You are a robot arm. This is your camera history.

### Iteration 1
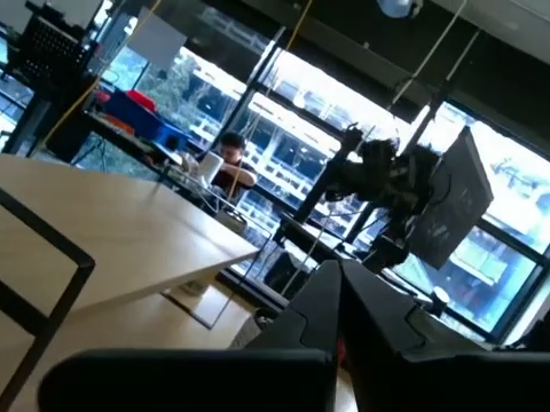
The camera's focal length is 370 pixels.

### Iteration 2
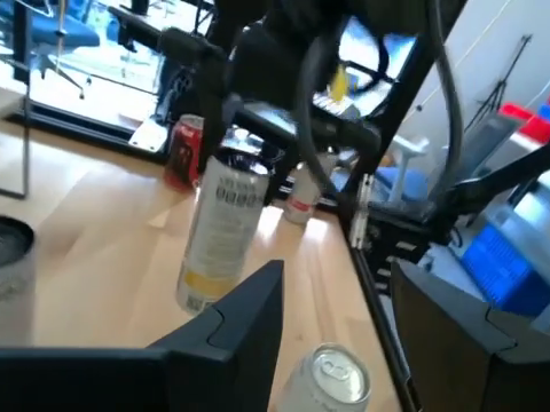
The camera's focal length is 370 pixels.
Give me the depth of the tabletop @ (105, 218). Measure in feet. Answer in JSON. {"value_ft": 1.8}
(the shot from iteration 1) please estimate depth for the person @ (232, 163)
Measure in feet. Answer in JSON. {"value_ft": 8.6}
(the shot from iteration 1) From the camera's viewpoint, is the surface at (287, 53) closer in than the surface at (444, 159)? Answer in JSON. {"value": false}
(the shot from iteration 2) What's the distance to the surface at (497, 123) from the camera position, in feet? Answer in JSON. {"value_ft": 6.3}
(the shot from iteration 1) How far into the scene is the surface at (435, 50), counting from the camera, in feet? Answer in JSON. {"value_ft": 11.1}
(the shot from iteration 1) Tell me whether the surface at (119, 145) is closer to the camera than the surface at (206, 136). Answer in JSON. {"value": true}
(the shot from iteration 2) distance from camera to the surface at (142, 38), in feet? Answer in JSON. {"value_ft": 3.4}
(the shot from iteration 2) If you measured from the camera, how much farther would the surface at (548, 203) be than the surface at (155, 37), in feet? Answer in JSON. {"value_ft": 4.4}
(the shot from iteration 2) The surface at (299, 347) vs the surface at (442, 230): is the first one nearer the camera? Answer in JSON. {"value": true}
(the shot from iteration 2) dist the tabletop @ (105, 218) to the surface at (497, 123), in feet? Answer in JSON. {"value_ft": 6.8}
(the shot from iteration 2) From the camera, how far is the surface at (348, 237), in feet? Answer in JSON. {"value_ft": 2.4}
